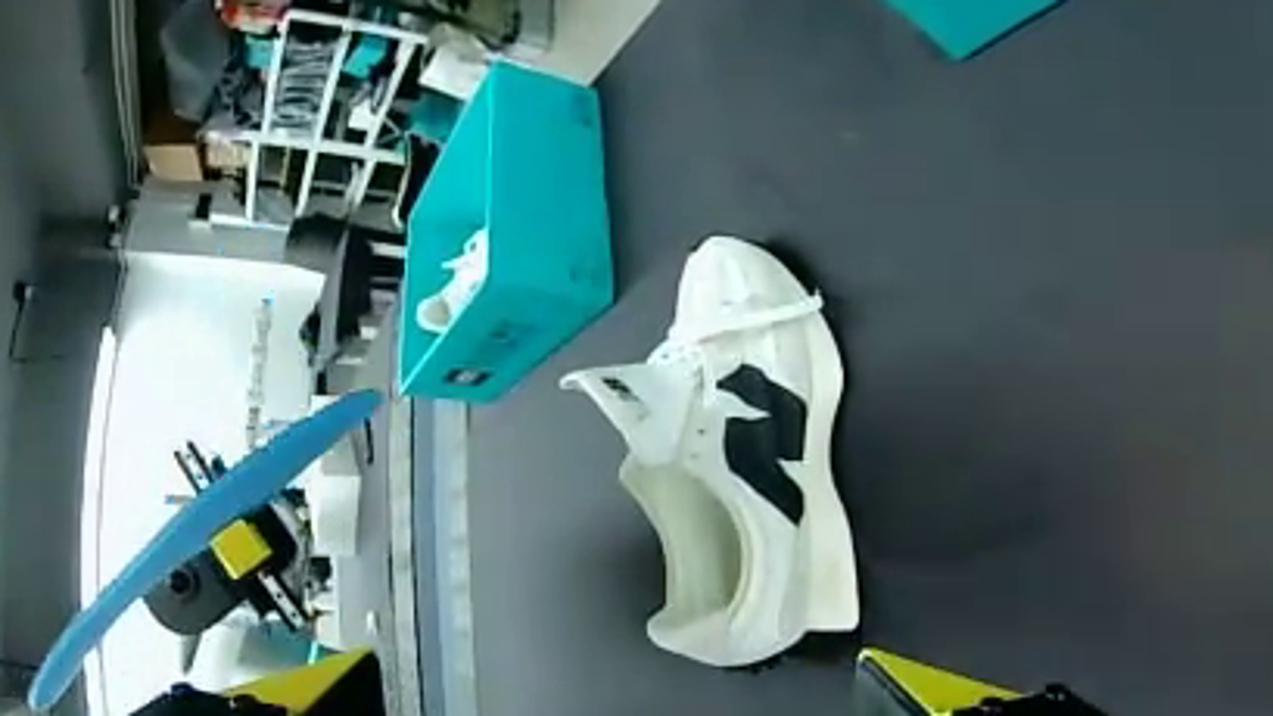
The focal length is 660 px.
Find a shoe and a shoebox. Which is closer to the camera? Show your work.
Shoe: at (729, 412), depth: about 38.0 cm
Shoebox: at (521, 172), depth: about 63.5 cm
Compare the depths: 38.0 < 63.5
Closer to the camera: shoe
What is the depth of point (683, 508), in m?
0.405
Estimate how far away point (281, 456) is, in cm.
25.9
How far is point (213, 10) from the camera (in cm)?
231.5
